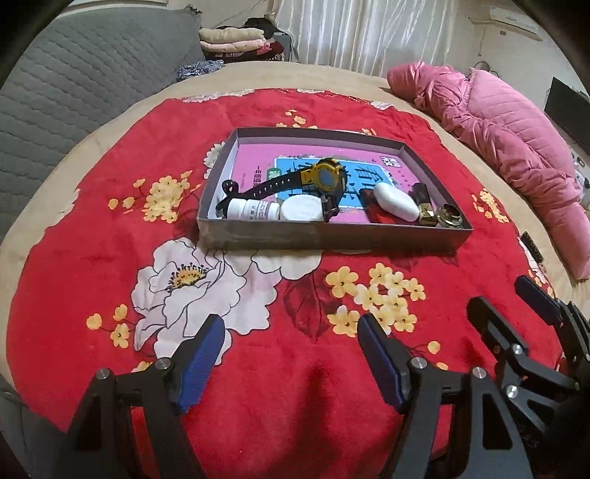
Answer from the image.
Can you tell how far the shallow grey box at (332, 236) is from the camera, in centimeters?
20.3cm or so.
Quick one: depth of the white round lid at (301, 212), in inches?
It's about 8.4in away.
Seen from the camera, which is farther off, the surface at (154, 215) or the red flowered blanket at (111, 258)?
That would be the surface at (154, 215).
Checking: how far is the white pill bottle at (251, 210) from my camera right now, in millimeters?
The white pill bottle at (251, 210) sits about 201mm away.
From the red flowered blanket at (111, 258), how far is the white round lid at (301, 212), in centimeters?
Approximately 20.6cm.
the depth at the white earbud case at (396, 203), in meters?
0.222m or so.
